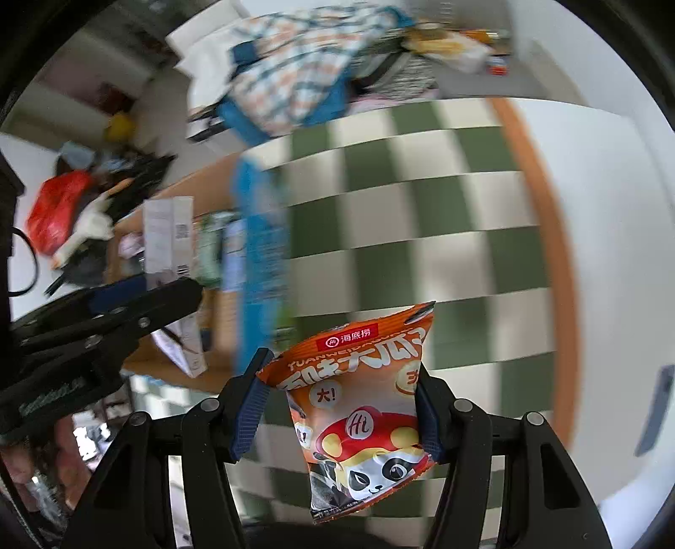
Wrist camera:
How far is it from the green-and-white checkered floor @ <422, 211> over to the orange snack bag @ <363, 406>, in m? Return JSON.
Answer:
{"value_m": 0.249}
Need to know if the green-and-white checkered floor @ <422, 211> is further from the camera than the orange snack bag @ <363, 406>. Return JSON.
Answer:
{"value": true}
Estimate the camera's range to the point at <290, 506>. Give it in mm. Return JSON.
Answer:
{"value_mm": 294}
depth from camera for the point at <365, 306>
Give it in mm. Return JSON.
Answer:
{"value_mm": 292}
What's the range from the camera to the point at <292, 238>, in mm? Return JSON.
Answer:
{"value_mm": 331}
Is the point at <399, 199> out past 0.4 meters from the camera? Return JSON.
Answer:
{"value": false}
